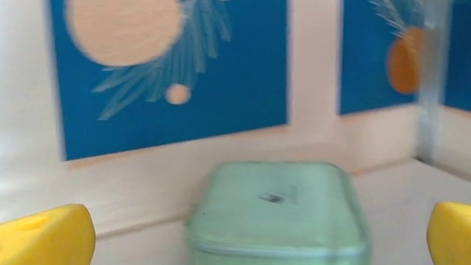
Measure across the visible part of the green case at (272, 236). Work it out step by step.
Physical size ≈ 21.6 cm
Edge pixels: (187, 236), (369, 236)
Size in pixels = 369 − 187 = 182 px
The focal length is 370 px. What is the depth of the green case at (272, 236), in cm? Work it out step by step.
Distance from the camera = focal length × physical size ÷ size in pixels = 370 × 21.6 ÷ 182 = 43.9 cm
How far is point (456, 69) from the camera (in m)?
0.854
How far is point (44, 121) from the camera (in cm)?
55.1
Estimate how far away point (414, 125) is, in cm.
92.8
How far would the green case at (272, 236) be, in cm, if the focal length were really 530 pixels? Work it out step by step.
Distance from the camera = focal length × physical size ÷ size in pixels = 530 × 21.6 ÷ 182 = 62.9 cm
